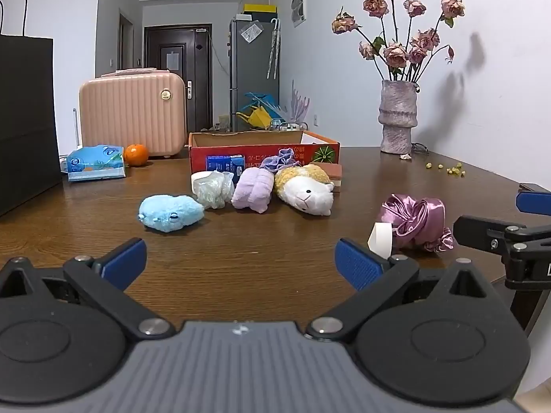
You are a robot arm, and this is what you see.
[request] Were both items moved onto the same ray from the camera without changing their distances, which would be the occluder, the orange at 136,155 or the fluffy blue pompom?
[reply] The fluffy blue pompom
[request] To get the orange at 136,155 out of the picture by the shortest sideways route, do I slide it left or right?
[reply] Left
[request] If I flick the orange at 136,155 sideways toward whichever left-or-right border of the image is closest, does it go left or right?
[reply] Left
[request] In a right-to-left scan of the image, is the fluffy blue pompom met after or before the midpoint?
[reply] After
